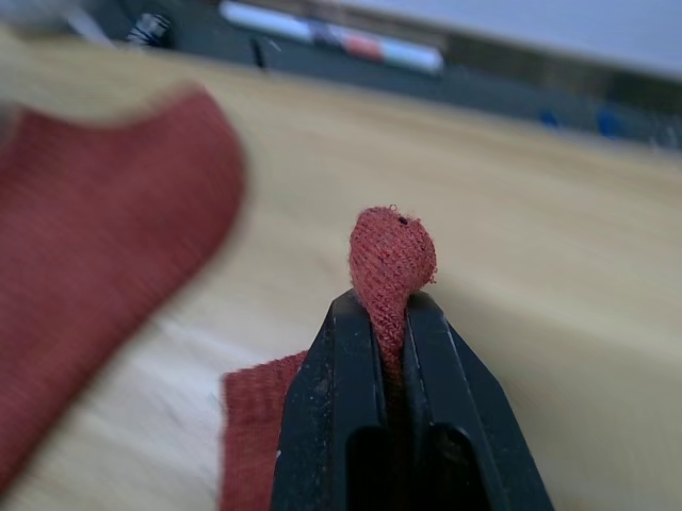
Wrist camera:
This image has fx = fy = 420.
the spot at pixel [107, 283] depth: 5.1 in
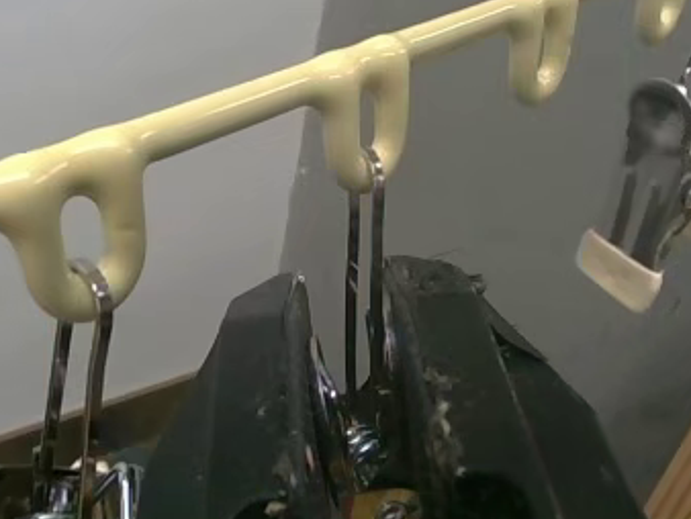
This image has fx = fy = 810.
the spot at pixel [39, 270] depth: 3.5 in
